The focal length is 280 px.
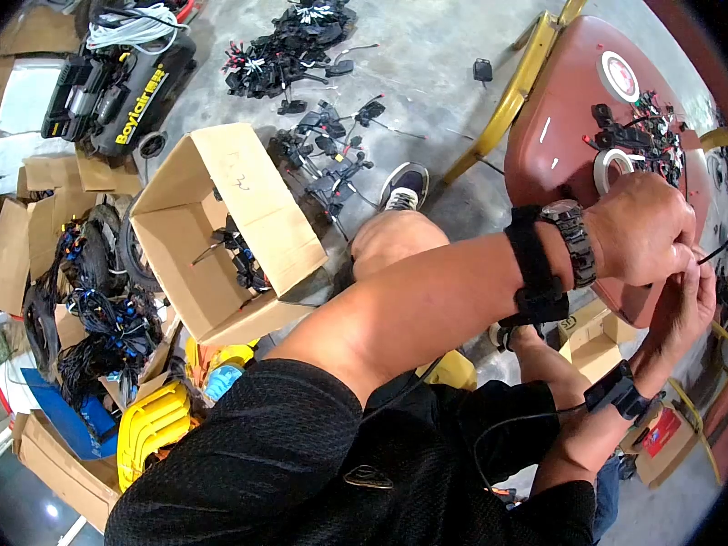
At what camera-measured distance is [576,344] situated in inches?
28.07

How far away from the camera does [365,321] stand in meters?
0.199

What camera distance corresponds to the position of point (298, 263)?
0.553m

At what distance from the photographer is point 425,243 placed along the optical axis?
0.257 m

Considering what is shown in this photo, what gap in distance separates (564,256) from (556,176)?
138mm

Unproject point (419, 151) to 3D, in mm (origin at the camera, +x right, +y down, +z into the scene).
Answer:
(146, -317, 673)

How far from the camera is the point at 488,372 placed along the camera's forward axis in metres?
0.824

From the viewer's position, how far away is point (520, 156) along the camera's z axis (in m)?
0.253

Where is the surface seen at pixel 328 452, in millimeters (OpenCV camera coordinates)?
(-20, 109, 145)

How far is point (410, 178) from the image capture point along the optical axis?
25.09 inches

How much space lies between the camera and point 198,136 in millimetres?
450

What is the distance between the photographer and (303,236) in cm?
57.7

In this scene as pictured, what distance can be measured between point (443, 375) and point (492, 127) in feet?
1.424

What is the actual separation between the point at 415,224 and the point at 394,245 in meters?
0.034

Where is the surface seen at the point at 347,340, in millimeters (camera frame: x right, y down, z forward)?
(-12, 49, 197)

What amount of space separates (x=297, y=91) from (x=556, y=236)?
76.8 cm

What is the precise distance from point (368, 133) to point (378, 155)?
0.065 m
